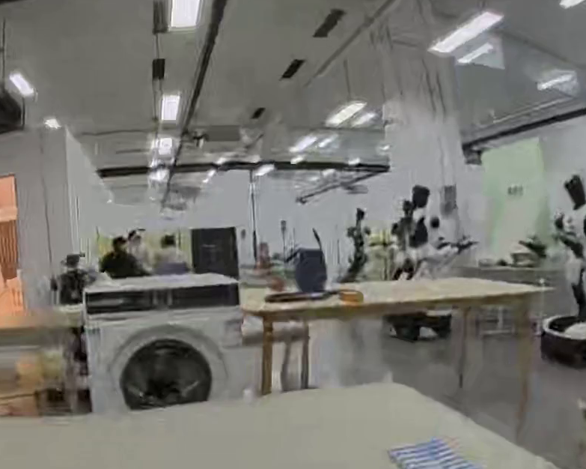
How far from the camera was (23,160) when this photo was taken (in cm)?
556.1

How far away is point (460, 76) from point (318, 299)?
8.936 metres

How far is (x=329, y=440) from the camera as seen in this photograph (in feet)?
2.741

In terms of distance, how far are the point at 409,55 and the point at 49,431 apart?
299.85 inches

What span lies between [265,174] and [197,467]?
8.383 meters

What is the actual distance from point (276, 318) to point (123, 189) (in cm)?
734.8

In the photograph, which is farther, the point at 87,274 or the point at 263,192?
the point at 263,192

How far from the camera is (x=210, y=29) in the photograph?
4.938m

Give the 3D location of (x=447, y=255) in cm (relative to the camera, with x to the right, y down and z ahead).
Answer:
(165.2, 16.4, 447.3)

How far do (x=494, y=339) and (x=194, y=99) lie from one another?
6.060 m

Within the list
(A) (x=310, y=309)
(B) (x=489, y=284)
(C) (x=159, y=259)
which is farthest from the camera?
(C) (x=159, y=259)

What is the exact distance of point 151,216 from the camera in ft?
26.920

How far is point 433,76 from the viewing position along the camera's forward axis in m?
7.047

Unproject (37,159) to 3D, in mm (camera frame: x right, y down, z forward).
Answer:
(-3755, -1292, 5653)

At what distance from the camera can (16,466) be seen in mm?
599

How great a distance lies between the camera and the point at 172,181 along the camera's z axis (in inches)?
334.57

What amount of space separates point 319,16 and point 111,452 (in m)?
8.462

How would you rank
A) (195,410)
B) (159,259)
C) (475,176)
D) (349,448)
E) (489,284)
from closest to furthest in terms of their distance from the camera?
(349,448) → (195,410) → (489,284) → (159,259) → (475,176)

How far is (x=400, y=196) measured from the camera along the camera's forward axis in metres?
7.174

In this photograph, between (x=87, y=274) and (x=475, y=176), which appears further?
(x=475, y=176)

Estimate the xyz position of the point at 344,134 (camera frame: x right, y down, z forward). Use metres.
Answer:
(1.218, -2.179, 9.482)

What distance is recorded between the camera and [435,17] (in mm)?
7170

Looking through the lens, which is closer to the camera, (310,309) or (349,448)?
(349,448)
